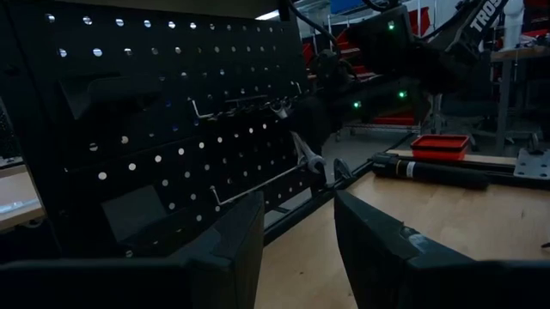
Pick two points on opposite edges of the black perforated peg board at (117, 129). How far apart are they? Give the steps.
True span: about 36.1 cm
Edge pixels: (14, 129), (284, 129)
Span in pixels = 284 - 14 = 270 px
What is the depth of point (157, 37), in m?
0.343
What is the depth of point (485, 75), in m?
2.415
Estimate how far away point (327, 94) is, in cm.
40.2
